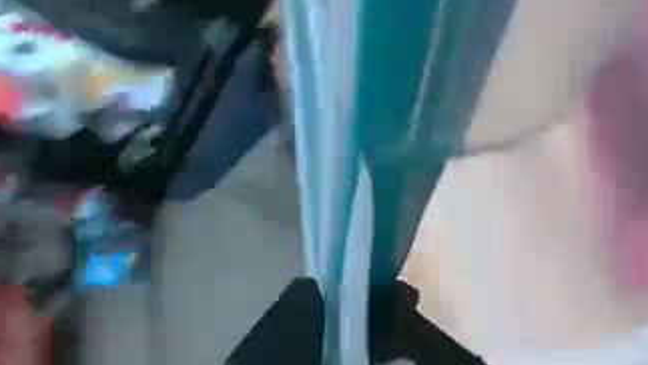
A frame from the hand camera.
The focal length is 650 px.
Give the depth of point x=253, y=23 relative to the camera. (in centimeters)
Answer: Close to 62.1 centimeters.
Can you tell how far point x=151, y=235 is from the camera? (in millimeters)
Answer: 3134 millimeters, roughly.
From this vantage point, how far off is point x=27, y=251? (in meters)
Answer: 3.799 meters.
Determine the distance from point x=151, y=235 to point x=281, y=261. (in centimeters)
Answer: Looks like 135.2 centimeters.
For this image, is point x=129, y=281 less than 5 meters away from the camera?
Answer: Yes
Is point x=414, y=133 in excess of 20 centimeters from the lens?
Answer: No
